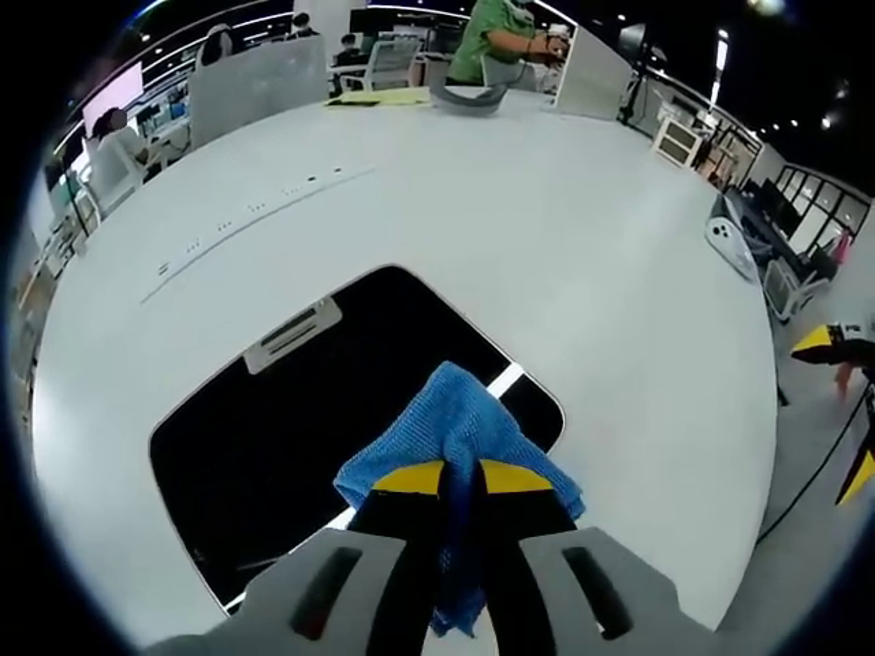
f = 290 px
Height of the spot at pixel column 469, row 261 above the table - 0.0 cm.
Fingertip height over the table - 1.8 cm.
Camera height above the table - 14.9 cm.
